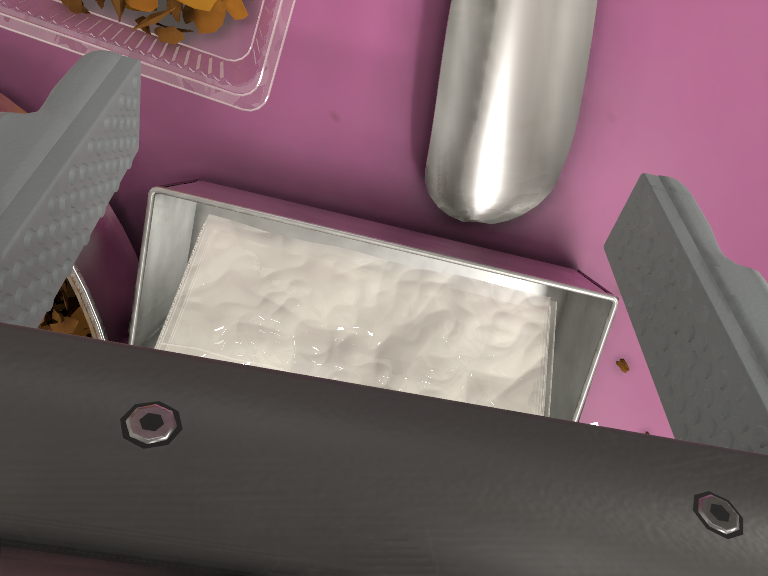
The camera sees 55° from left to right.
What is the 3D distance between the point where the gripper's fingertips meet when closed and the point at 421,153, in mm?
266

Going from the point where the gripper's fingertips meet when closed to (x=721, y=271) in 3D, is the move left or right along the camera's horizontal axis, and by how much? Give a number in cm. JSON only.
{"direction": "right", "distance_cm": 5.6}

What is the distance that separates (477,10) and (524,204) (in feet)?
0.349

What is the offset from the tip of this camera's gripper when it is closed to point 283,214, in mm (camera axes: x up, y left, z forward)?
(11, 53, 222)

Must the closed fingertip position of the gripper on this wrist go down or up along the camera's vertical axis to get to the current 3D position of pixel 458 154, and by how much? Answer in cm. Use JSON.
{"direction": "up", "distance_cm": 4.7}

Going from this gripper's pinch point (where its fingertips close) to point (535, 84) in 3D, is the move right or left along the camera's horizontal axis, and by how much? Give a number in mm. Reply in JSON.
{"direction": "right", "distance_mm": 79}

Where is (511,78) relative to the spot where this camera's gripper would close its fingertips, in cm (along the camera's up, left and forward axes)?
(8.6, -6.7, 24.3)

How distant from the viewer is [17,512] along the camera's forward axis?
0.051 meters

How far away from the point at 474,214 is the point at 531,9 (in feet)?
0.368

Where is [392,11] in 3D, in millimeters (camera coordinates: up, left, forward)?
(147, -5, 390)

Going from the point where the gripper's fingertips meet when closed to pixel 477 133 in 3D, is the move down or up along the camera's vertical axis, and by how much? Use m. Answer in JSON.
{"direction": "up", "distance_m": 0.058}

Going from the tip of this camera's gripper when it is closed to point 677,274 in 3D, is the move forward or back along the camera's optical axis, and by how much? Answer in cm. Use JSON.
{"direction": "back", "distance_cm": 2.1}

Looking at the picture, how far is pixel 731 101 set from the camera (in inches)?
15.57

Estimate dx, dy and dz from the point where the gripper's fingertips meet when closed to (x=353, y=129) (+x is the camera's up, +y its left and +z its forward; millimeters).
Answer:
(62, 19, 258)

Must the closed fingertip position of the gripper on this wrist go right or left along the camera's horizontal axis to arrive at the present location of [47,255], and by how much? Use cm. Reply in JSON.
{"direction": "left", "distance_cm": 4.9}

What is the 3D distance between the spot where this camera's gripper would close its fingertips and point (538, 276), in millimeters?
235

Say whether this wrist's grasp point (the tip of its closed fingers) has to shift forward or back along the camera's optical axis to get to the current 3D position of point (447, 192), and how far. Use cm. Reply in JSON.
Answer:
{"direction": "forward", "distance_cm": 25.7}

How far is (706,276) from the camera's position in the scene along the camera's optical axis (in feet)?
0.408

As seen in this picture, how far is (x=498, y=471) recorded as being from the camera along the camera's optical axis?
0.064 meters

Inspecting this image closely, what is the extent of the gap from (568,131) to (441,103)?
0.224ft
